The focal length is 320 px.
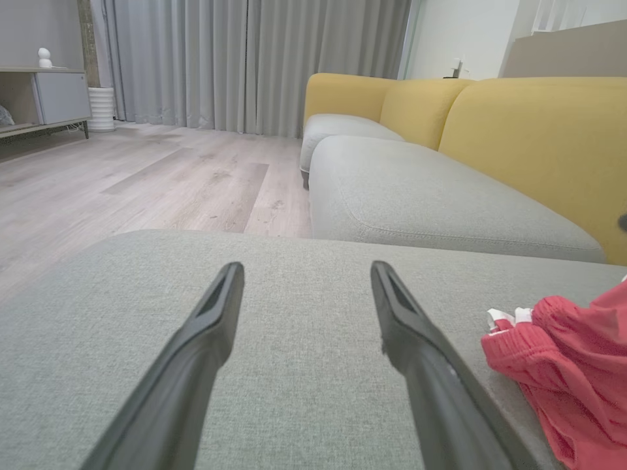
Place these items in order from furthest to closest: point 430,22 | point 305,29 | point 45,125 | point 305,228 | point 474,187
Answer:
point 305,29 → point 430,22 → point 45,125 → point 305,228 → point 474,187

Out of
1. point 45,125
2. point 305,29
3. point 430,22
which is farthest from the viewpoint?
point 305,29

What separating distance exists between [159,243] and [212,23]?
353.8cm

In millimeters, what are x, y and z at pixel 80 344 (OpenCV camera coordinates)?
(-169, 80, 220)

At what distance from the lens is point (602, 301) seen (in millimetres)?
208

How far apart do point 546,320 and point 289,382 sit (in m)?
0.165

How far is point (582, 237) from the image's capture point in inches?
25.68

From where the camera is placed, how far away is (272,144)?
9.985ft

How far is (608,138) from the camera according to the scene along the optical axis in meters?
0.719

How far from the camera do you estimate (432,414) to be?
0.212ft

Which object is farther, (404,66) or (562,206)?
(404,66)

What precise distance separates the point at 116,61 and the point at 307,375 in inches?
159.39

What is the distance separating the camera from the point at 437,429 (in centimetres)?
6.2

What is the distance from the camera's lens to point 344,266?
35.6cm

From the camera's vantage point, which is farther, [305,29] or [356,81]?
[305,29]

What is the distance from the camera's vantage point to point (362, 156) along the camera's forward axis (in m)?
1.025

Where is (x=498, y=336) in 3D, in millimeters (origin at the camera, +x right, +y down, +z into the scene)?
(119, 65, 202)

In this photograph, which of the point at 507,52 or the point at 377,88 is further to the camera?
the point at 377,88

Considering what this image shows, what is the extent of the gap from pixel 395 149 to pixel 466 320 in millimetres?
1063

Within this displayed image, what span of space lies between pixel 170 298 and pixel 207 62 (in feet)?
11.884

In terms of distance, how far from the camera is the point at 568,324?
18.4cm

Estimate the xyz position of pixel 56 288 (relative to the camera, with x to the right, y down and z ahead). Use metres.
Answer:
(-0.242, 0.051, 0.286)

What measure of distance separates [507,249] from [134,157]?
2.237m
